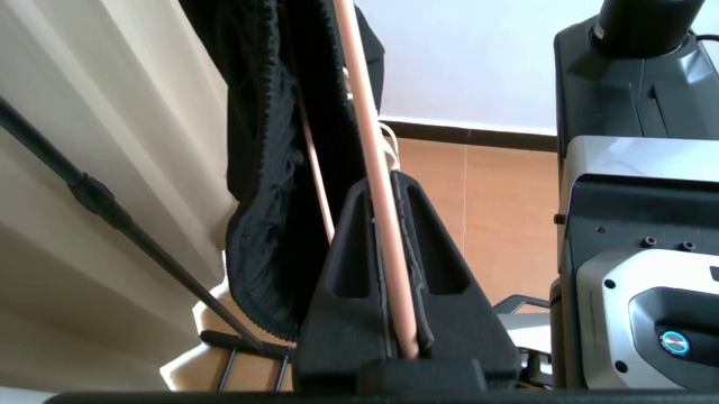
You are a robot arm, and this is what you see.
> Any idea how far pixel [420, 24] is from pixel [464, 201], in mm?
~643 mm
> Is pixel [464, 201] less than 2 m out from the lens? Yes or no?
yes
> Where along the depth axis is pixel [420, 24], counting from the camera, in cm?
~121.8 cm
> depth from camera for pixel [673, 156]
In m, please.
~0.328 m
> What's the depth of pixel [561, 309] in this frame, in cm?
~37.7 cm
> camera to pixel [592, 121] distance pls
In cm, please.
~37.0 cm
